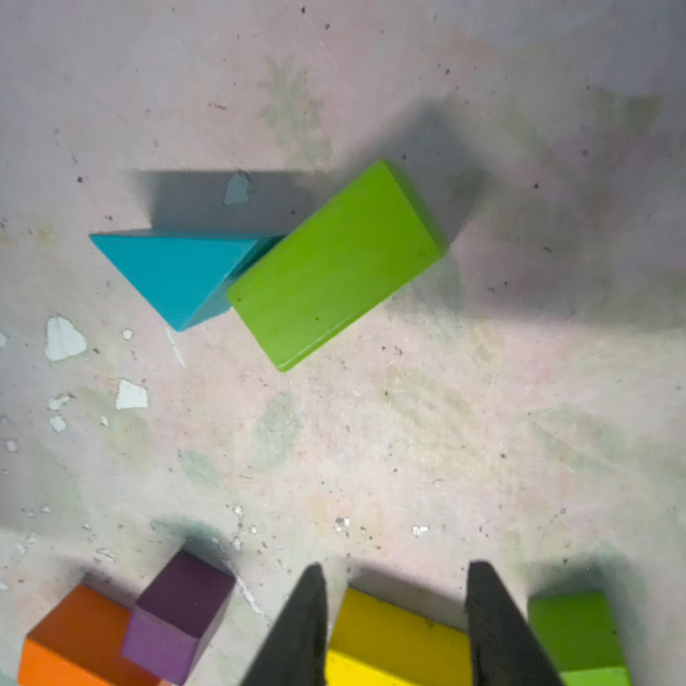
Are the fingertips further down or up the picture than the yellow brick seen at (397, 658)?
Up
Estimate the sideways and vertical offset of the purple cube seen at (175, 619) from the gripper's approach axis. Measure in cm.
Left: 8.2 cm; down: 8.9 cm
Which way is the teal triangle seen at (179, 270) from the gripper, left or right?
Left
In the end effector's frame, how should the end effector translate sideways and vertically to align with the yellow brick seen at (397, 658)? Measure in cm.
Right: 0.4 cm; down: 9.2 cm
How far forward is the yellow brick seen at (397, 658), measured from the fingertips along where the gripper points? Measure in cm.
Around 3.4 cm
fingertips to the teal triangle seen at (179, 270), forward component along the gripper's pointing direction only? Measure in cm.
Around 6.5 cm
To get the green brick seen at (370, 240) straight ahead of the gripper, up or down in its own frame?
Up
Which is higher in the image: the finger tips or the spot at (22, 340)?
The spot at (22, 340)
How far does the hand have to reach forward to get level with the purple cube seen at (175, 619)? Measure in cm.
Around 4.5 cm
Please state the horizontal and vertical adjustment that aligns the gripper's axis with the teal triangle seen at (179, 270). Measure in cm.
Left: 6.3 cm; up: 3.9 cm
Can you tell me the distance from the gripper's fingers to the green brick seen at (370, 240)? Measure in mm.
Around 76 mm
